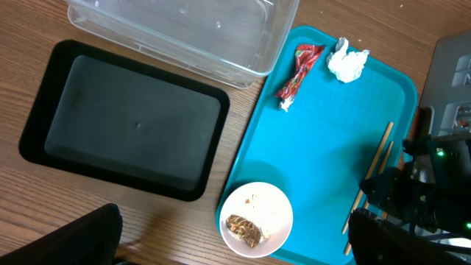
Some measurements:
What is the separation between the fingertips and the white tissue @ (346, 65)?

41.9 centimeters.

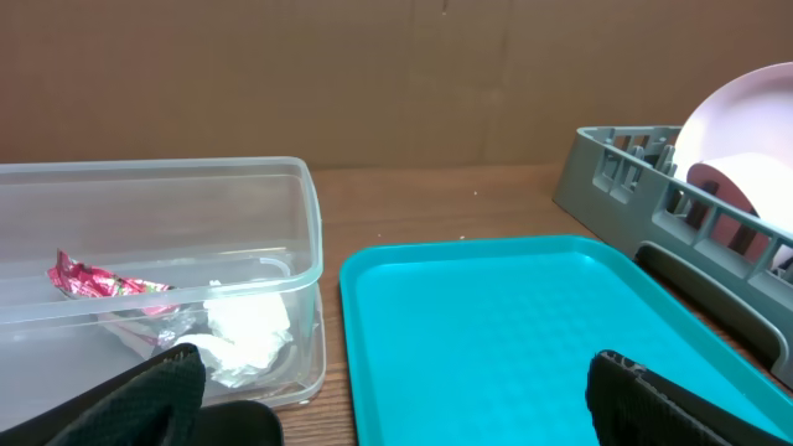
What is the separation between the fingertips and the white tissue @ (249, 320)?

15.7 centimeters.

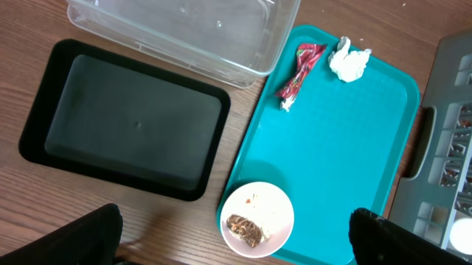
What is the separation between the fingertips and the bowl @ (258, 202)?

32.9 centimeters.

